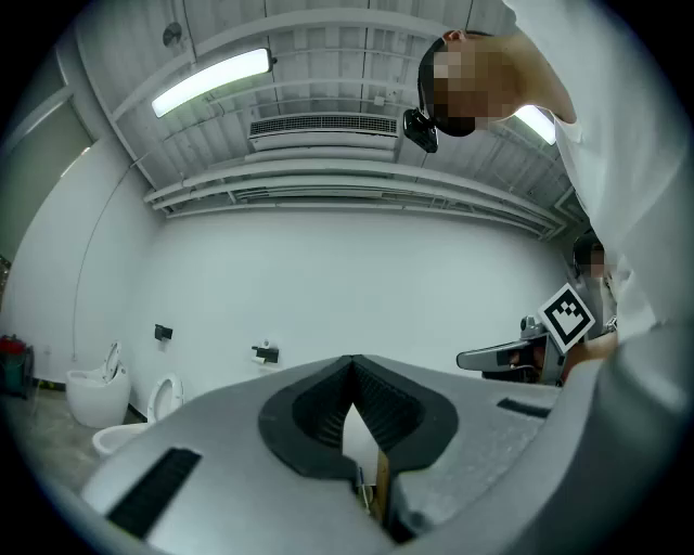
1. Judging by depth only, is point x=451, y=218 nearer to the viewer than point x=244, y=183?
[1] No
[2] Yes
1
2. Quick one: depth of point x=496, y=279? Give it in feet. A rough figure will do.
5 ft.
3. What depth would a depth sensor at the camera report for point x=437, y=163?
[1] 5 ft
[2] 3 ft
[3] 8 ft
1
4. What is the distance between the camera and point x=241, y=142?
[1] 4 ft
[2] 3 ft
1
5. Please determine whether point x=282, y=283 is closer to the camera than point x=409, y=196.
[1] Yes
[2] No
1
